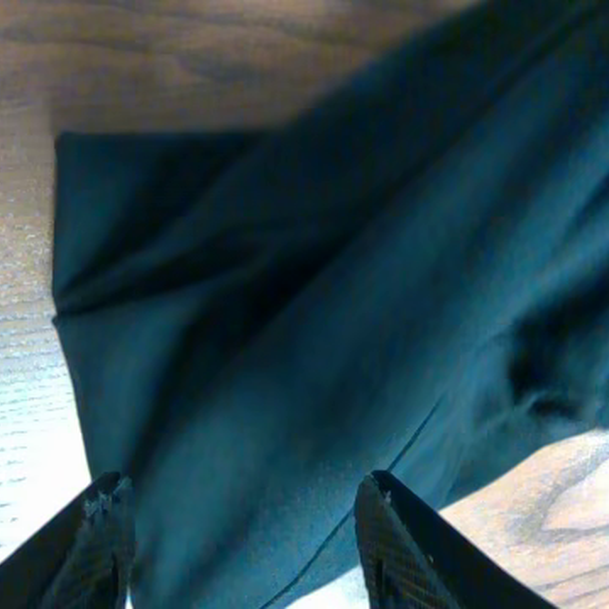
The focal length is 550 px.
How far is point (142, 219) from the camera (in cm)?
21.5
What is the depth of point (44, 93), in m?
0.20
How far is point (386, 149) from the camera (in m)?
0.23
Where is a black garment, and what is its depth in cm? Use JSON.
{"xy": [369, 285], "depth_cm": 22.9}
